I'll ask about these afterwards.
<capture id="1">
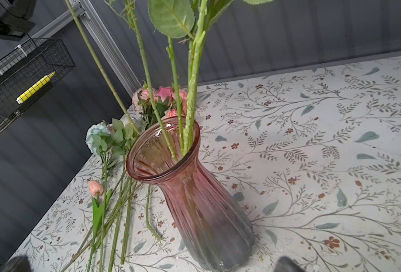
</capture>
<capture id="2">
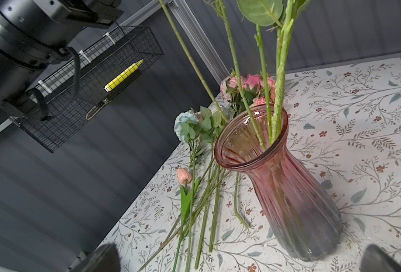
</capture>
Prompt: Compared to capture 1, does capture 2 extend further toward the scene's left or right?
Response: Left

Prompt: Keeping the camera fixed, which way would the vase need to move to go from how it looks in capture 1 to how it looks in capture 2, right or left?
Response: Right

